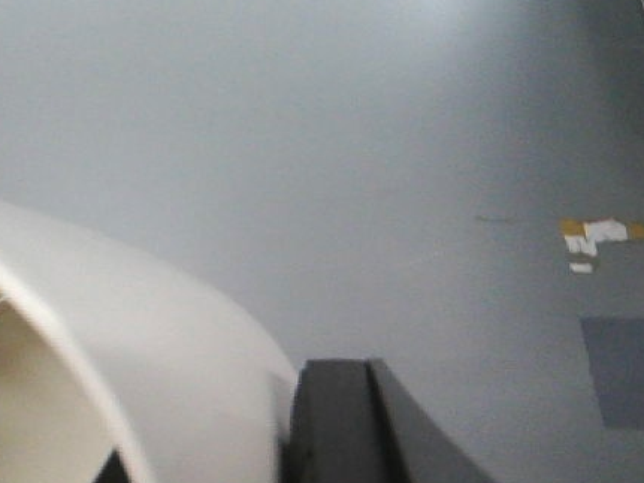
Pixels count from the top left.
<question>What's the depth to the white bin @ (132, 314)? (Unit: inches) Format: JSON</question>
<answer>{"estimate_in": 3.6}</answer>
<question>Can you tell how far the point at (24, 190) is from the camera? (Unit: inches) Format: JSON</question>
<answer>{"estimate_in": 52.7}</answer>
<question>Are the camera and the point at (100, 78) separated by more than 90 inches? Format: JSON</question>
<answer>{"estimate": false}</answer>
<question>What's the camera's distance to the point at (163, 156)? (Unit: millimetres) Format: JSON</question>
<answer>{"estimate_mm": 1368}</answer>
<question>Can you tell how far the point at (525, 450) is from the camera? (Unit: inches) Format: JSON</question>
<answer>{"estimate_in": 41.5}</answer>
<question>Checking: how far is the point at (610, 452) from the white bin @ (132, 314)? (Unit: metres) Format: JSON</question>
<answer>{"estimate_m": 1.079}</answer>
